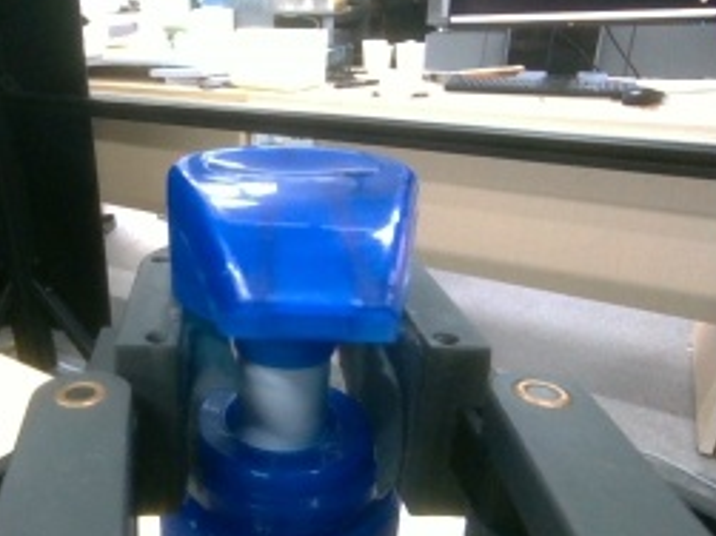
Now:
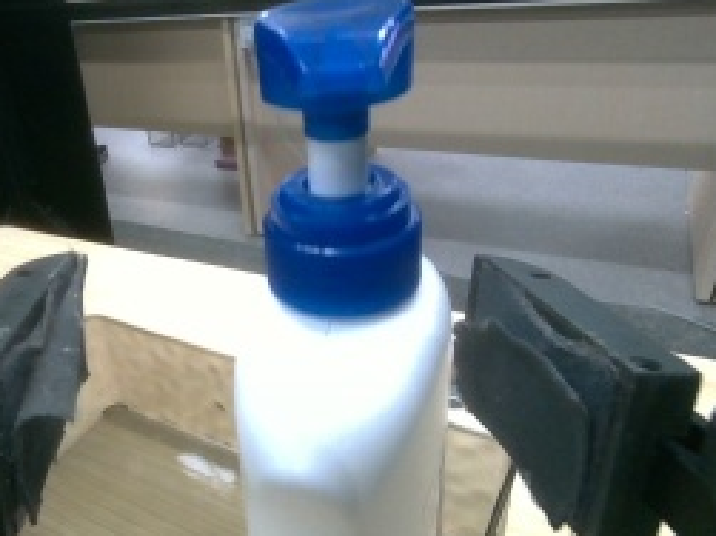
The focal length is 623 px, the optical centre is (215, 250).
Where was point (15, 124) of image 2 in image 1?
[25, 204]
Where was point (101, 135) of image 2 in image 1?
[109, 209]
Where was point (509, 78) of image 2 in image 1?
[518, 209]
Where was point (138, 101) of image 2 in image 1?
[149, 184]
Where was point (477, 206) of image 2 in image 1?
[479, 320]
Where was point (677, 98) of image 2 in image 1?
[684, 249]
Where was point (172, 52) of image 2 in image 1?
[188, 143]
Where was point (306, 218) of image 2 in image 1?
moved
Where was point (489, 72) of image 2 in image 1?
[498, 202]
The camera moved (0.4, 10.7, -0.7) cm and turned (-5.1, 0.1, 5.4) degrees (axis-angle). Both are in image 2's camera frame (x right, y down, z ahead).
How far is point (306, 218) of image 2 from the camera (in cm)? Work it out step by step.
In image 1: it moved, so can't triangulate
Estimated depth ≈ 13.3 cm
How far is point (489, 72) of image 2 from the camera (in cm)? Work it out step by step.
In image 1: (498, 202)
Lens distortion: small
With the camera's turn undone = (498, 202) rotated by (5.1, -0.1, -5.4) degrees = (492, 119)
Shift in y = 119 - 72 = 47 px
Pixels from centre = 119 - 250 = -131 px
Depth = (focal length · move down - pixels from centre · move ahead) / shift = (623 · 10.7 - (-131) · (-0.7)) / 47 = (6666.1 - 91.7) / 47 = 6574.4 / 47 = 139.9 cm
